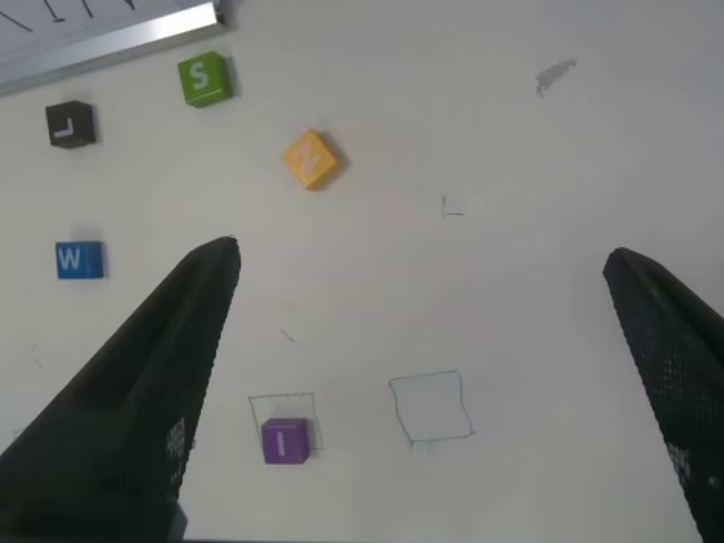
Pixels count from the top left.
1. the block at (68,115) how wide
Approximately 0.033 m
